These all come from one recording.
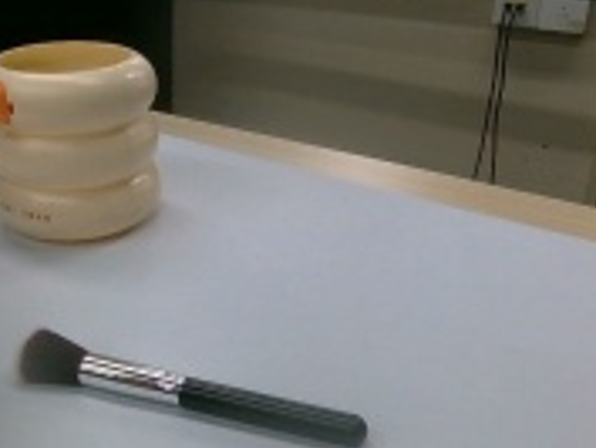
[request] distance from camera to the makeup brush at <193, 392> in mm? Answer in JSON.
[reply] {"result_mm": 285}
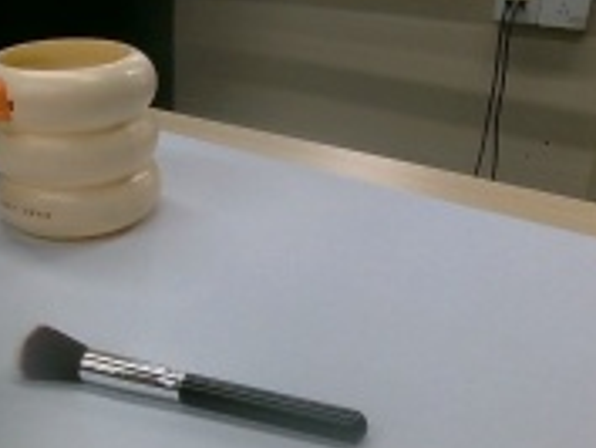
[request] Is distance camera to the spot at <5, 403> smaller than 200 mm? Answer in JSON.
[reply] {"result": false}
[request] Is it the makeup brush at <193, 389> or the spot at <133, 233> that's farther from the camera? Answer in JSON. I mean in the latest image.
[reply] {"result": "spot at <133, 233>"}
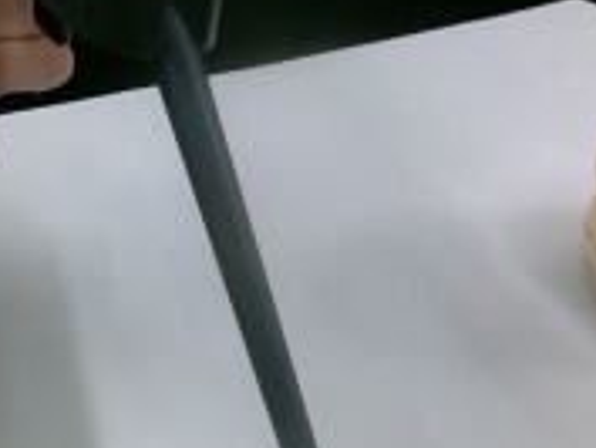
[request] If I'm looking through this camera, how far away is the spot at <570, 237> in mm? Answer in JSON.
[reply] {"result_mm": 357}
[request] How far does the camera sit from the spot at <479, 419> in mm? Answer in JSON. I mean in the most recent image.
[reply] {"result_mm": 273}
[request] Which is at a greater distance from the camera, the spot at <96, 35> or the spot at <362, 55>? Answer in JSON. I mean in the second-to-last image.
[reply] {"result": "spot at <362, 55>"}
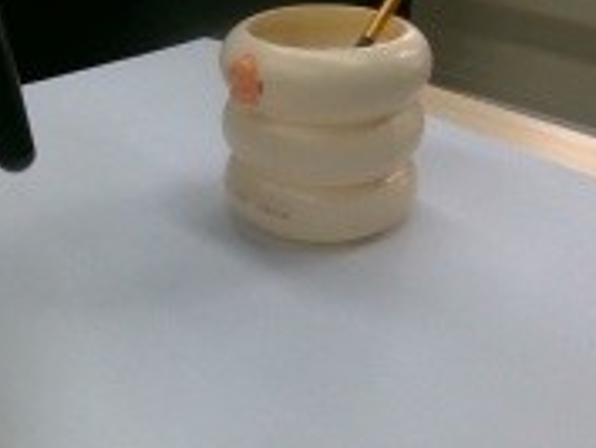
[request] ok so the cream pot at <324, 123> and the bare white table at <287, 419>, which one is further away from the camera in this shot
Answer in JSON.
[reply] {"result": "cream pot"}
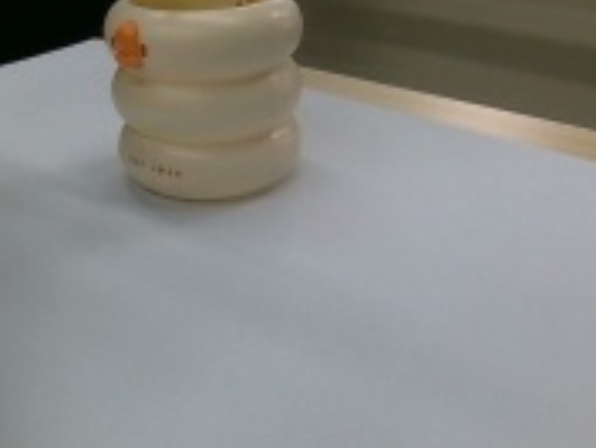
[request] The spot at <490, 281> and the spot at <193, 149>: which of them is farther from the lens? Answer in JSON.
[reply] {"result": "spot at <193, 149>"}
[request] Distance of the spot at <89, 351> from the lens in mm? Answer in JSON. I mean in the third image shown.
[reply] {"result_mm": 315}
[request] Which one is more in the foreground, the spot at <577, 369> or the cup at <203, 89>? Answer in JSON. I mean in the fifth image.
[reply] {"result": "spot at <577, 369>"}
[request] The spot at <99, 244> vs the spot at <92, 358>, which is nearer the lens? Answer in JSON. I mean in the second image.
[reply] {"result": "spot at <92, 358>"}
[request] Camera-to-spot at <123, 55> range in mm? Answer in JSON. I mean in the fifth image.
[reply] {"result_mm": 351}
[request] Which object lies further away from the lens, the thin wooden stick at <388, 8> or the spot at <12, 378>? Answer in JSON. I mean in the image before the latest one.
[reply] {"result": "thin wooden stick at <388, 8>"}
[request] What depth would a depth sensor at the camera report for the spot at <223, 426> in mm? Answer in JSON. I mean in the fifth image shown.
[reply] {"result_mm": 242}
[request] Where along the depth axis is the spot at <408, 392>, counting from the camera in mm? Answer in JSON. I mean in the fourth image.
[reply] {"result_mm": 280}
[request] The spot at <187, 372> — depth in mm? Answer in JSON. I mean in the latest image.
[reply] {"result_mm": 266}
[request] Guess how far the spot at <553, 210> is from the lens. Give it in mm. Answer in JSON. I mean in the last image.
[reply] {"result_mm": 376}
